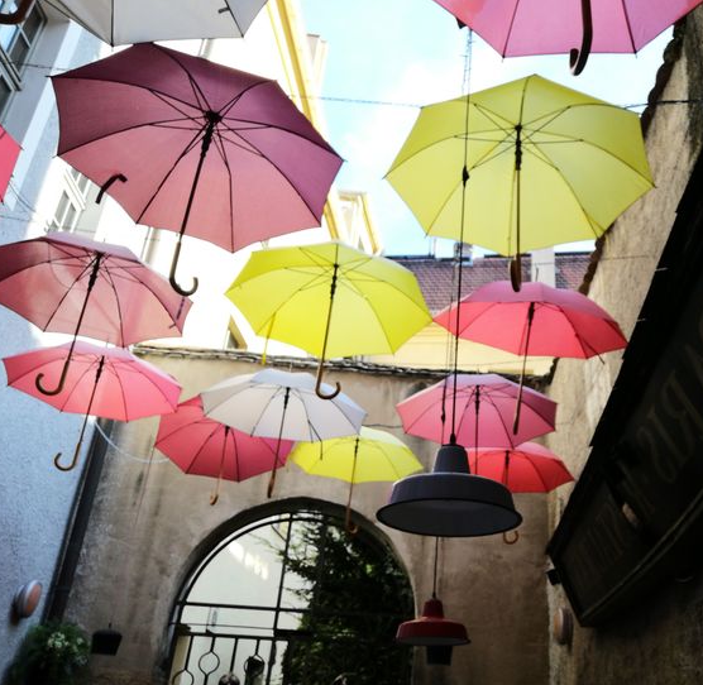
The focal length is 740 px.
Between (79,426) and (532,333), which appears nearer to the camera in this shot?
(532,333)

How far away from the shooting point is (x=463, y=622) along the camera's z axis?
24.7ft

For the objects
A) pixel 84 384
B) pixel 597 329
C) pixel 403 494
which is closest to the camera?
pixel 403 494

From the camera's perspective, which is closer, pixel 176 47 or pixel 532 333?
pixel 532 333

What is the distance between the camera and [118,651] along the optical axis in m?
7.51

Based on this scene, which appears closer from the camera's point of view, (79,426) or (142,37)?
(142,37)

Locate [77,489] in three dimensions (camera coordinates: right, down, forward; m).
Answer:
(-3.06, 1.65, 8.22)

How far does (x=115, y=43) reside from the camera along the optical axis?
127 inches

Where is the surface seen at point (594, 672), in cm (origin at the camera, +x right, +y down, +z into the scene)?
(175, 237, 529)

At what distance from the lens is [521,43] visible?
10.6ft

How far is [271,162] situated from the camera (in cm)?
409

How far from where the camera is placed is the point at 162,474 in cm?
840

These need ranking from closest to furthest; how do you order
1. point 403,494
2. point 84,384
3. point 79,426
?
1. point 403,494
2. point 84,384
3. point 79,426

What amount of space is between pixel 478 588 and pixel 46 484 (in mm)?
4577

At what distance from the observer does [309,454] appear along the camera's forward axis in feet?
23.3

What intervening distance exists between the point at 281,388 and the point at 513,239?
8.67ft

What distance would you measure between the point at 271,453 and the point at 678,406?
191 inches

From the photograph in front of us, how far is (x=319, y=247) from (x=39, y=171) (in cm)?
299

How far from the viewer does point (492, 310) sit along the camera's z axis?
546 centimetres

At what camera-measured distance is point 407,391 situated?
8.73 metres

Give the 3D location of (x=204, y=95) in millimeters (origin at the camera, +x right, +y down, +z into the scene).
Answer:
(-739, -1240, 3710)

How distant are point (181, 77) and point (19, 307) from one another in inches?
102

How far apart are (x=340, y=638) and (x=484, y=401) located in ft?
10.6
